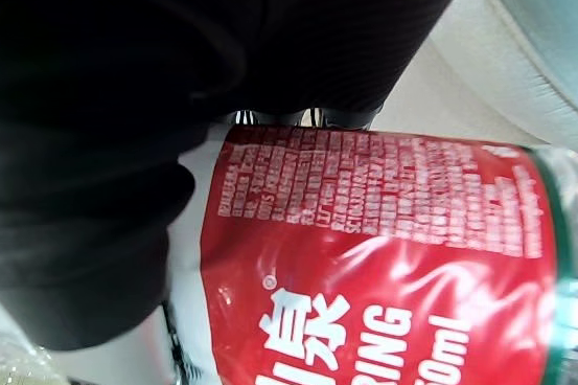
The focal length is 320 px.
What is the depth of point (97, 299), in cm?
5.7
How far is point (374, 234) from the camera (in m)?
0.07
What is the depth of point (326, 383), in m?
0.07
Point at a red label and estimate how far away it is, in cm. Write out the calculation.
Position in the image: (379, 265)
Opposite edges: (204, 284), (554, 306)
Size in the image = √((554 − 204)² + (306 − 284)²) = 351 px
True size ≈ 6.9 cm
Depth = focal length × true size / size in the image = 320 × 6.9 / 351 = 6.3 cm
